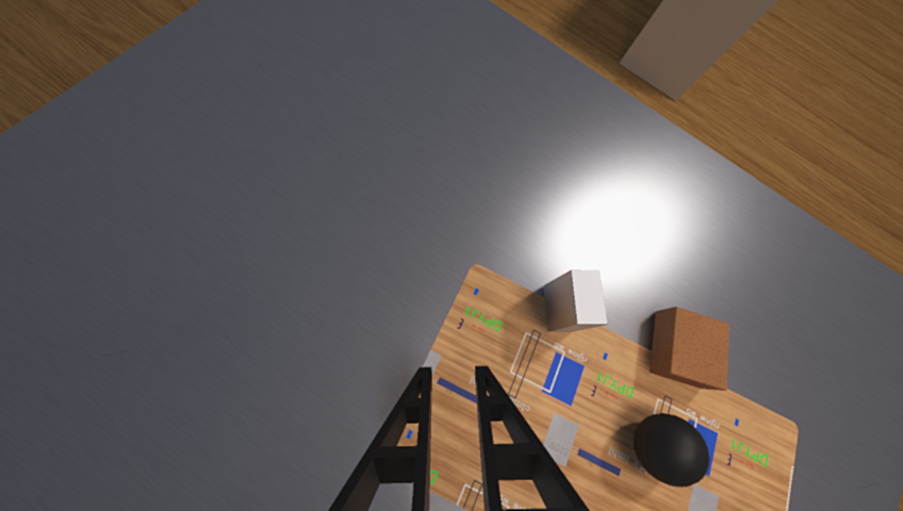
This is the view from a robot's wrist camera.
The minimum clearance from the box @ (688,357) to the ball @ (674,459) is 4.1 cm.
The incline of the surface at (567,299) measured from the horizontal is 90 degrees.
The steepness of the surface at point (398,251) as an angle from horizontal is 0 degrees.
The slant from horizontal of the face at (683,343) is 0 degrees.
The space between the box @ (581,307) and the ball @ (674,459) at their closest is 10.9 cm.
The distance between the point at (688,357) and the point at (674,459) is 11.1 cm.
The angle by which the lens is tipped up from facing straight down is 18 degrees.
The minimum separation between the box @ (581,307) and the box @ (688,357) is 9.8 cm.
